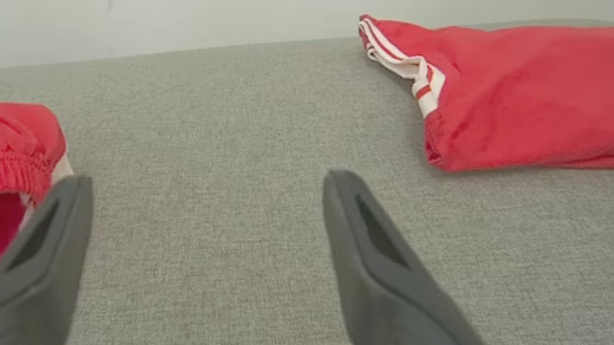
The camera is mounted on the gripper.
Input: how far apart point (167, 284) and the folded garment @ (594, 95)
Answer in millimetres. Leave out the unit.
Output: 251
Input: Check which of point (177, 71) and the folded garment @ (594, 95) is farther from the camera.
Output: point (177, 71)
Input: Which one is more in the foreground, point (364, 24) or point (203, 184)?
Output: point (203, 184)
